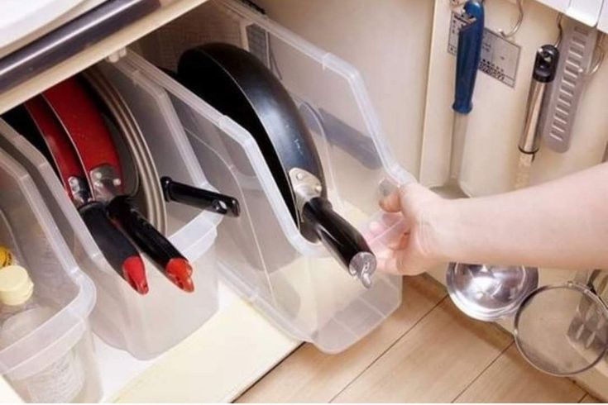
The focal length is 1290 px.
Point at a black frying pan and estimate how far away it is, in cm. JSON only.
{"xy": [277, 143], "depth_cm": 167.2}
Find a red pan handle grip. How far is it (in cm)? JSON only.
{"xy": [152, 242], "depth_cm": 154.0}
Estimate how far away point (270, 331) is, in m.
1.885
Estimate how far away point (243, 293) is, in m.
1.895
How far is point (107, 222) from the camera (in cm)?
159.5
